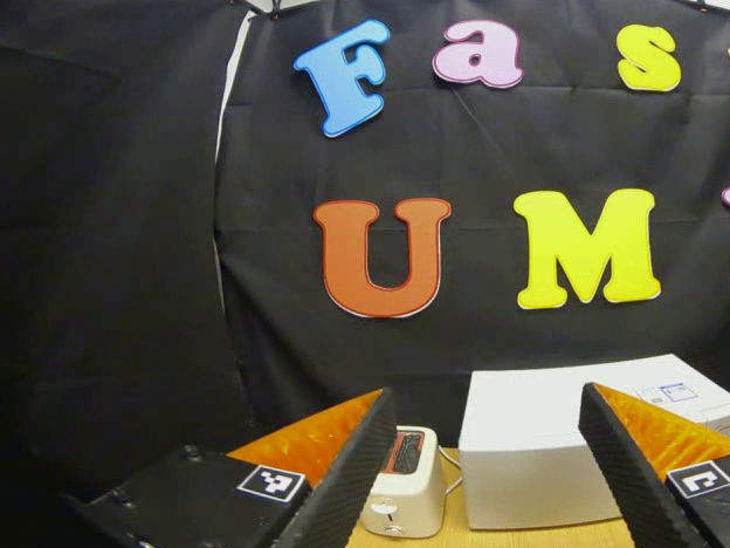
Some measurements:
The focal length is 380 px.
Operator: Is the spot at pixel (541,29) or the white toaster at (407,483) the nearer one? Use a full sentence.
Robot: Of the spot at pixel (541,29) and the white toaster at (407,483), the lower depth value goes to the white toaster at (407,483).
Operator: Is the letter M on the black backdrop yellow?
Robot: Yes, it's yellow.
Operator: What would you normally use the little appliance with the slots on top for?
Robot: It is normally used for toasting slices of bread.
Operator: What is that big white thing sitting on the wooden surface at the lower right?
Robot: It is a white box.
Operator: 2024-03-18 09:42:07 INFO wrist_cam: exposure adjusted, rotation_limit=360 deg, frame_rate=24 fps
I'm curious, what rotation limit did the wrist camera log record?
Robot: The log recorded a rotation limit of 360 degrees.
